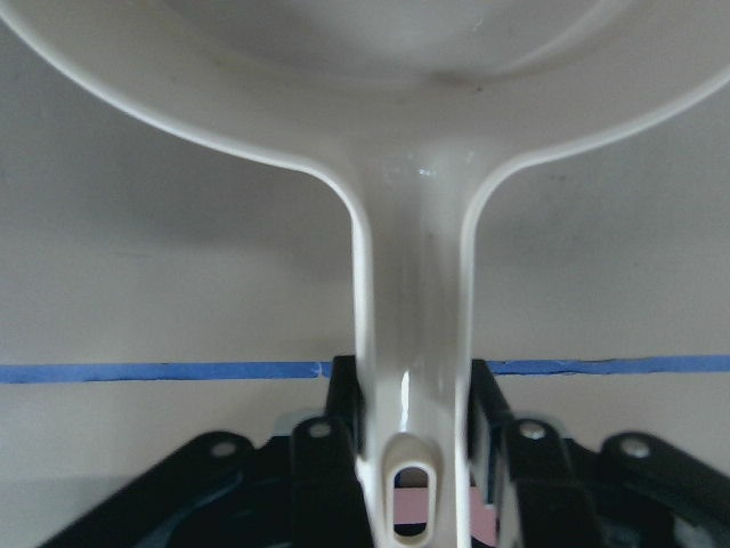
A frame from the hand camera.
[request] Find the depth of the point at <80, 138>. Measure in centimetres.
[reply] 17.7 cm
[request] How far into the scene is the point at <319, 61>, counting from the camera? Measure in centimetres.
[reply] 17.4 cm
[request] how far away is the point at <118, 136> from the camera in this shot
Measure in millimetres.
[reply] 178 mm
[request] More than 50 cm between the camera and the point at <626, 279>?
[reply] no
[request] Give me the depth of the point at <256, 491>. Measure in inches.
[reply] 3.9 in
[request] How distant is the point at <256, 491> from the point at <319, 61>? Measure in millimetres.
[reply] 133 mm
